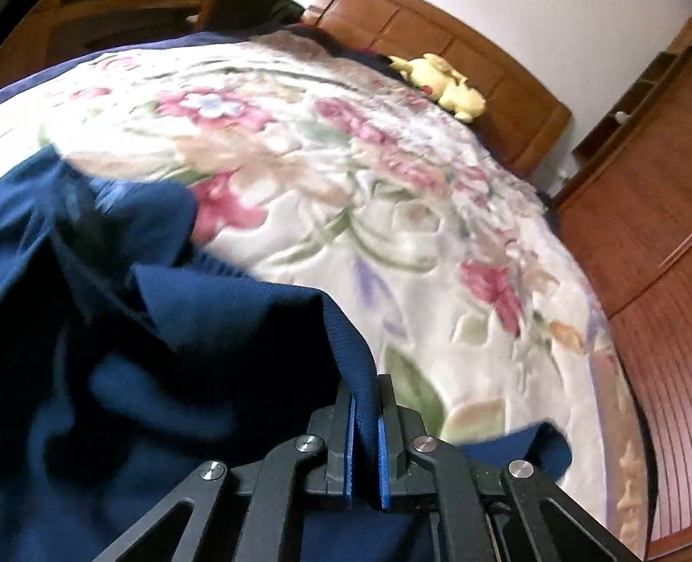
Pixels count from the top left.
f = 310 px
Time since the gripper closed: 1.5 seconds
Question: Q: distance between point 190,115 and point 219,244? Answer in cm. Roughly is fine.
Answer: 31 cm

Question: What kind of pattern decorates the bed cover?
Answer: Flowers and leaves

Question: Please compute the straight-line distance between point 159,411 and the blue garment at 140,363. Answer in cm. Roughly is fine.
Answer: 4 cm

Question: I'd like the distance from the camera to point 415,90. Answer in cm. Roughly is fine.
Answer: 117 cm

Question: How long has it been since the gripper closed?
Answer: It has been 1.5 seconds since the gripper closed.

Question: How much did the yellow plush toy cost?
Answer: The photo can't tell us what the yellow plush toy cost.

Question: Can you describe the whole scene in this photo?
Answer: A dark gripper is holding a piece of blue fabric above a bed with a light-coloured, patterned cover. A yellow plush toy sits near the wooden headboard, and reddish-brown wooden furniture stands on the right. The view is tilted.

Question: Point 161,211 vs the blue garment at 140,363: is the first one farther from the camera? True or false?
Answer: True

